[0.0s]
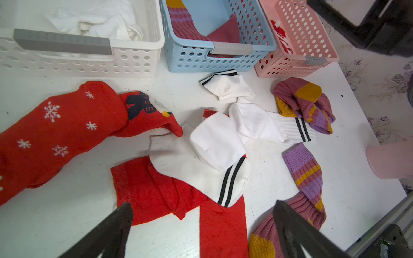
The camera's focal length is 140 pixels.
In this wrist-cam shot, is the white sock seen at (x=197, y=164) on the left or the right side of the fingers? left
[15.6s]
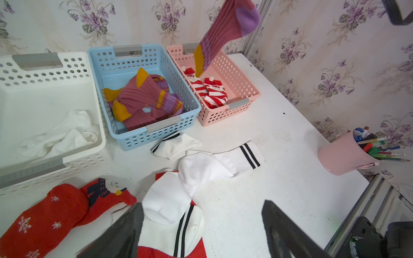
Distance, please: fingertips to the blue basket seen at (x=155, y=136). around 29.8 centimetres
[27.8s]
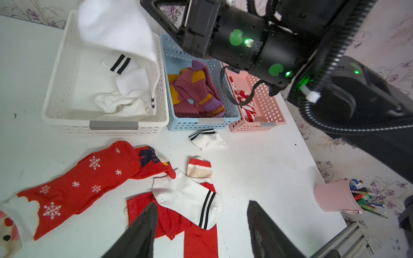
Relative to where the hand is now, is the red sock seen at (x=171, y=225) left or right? left
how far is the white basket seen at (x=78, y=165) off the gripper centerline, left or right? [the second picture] 24.1 centimetres to the left
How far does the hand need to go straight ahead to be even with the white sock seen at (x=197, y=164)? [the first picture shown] around 11.5 centimetres
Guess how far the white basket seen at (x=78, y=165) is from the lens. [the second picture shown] around 27.7 centimetres
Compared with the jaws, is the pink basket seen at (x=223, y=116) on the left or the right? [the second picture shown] right
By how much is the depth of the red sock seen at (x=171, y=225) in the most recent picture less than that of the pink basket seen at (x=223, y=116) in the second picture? 15.3 centimetres
